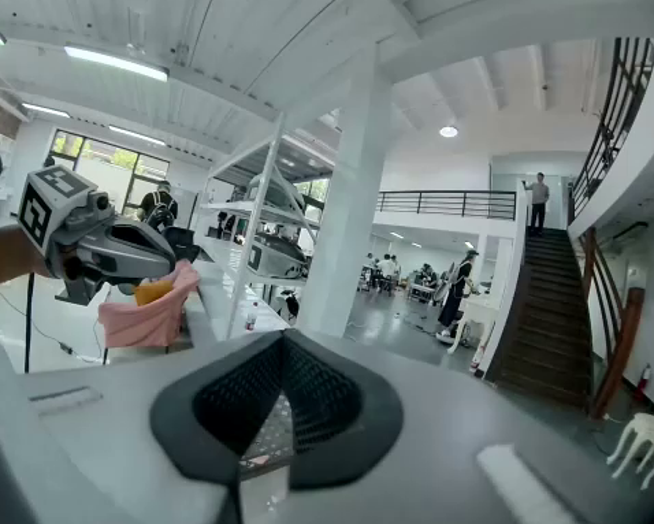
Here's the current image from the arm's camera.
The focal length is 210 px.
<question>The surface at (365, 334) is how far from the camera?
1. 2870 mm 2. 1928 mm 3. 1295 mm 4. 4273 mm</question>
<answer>1.</answer>
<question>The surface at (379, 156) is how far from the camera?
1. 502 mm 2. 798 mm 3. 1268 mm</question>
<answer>3.</answer>
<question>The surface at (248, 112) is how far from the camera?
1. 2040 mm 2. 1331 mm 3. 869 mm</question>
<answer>1.</answer>
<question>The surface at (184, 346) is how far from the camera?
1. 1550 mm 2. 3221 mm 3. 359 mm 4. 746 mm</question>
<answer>1.</answer>
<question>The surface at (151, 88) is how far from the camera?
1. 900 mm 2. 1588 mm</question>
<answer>2.</answer>
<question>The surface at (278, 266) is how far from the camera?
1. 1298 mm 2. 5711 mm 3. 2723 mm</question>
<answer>1.</answer>
